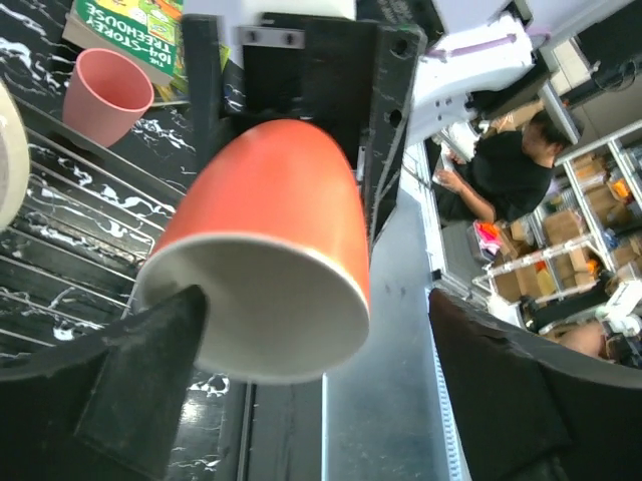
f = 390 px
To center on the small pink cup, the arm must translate left.
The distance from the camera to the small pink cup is 46 cm.
